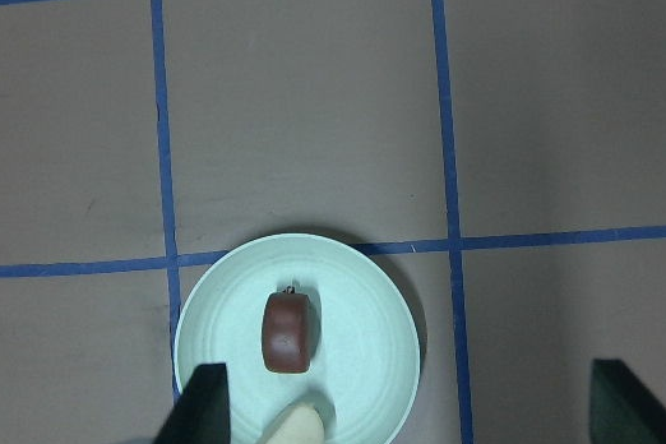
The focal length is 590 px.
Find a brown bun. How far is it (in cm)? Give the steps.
Pixel: (287, 331)
Endpoints: (286, 291), (286, 373)
Size in the image = 373 - 291 = 82 px
Actual size: about 6.3 cm
Distance from the camera = focal length * actual size / size in the image = 590 * 6.3 / 82 = 45.3 cm
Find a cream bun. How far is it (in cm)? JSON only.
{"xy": [290, 442], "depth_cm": 46.0}
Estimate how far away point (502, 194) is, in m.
0.49
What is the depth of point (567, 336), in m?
0.49
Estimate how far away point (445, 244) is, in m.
0.50
